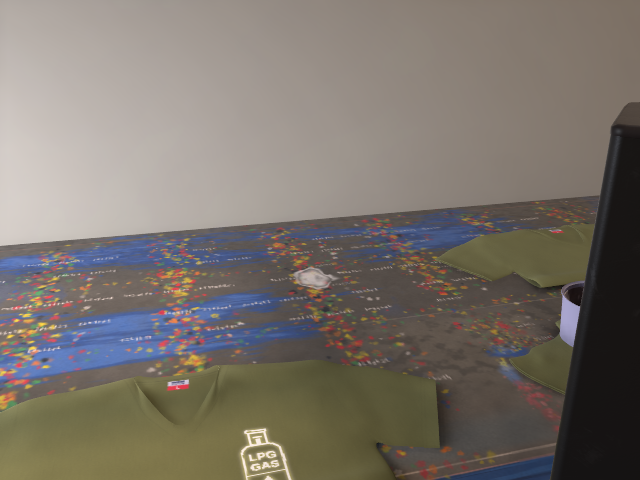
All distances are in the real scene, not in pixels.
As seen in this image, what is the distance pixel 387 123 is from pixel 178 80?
1.978 feet

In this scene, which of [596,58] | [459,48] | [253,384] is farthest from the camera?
[596,58]

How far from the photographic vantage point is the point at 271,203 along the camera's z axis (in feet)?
5.682

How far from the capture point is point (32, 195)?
5.089 feet

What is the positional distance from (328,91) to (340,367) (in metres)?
0.945

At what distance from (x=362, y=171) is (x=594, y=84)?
802 mm

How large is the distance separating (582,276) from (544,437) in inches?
21.75

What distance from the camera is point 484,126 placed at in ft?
6.000

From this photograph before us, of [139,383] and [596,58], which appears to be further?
[596,58]

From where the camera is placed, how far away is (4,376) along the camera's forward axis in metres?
0.931

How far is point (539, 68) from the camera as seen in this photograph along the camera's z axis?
1.811m

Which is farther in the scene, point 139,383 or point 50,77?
point 50,77

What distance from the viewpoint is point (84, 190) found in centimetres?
158.1

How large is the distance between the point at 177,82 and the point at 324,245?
0.577 metres

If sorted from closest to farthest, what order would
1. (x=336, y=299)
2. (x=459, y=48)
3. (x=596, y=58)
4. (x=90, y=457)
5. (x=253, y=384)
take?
(x=90, y=457) < (x=253, y=384) < (x=336, y=299) < (x=459, y=48) < (x=596, y=58)

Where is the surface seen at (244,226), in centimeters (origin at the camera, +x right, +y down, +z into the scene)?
(-20.3, -3.6, 159.8)

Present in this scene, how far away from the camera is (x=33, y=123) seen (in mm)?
1494

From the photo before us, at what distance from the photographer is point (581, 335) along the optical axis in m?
0.292

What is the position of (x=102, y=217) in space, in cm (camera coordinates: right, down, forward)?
(-59.2, -6.1, 161.8)

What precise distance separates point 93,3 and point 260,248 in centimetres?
71.7

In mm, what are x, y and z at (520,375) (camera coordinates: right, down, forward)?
(316, 213, 937)

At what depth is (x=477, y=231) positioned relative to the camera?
1565mm
